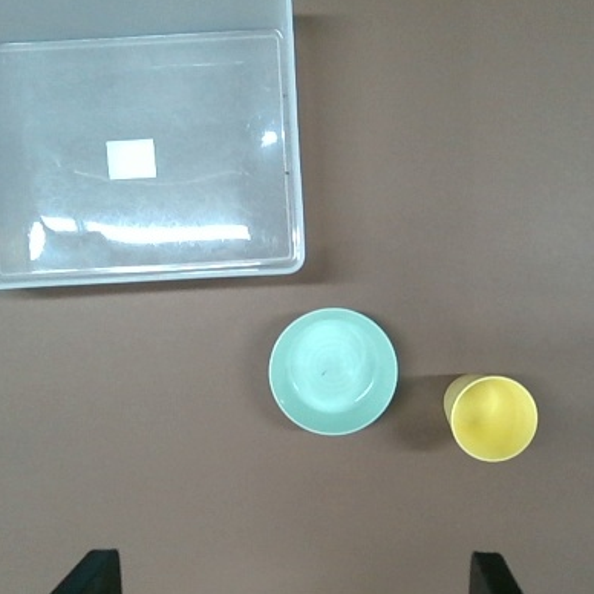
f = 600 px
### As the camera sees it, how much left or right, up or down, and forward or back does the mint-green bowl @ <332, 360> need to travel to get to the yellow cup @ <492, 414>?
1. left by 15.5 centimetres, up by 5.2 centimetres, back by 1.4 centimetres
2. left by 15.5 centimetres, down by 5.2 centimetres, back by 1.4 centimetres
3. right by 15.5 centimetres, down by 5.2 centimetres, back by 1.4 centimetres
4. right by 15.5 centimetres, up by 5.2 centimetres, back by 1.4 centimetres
3. right by 15.5 centimetres, down by 5.2 centimetres, back by 1.4 centimetres

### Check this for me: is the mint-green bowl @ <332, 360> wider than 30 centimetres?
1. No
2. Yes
1. No

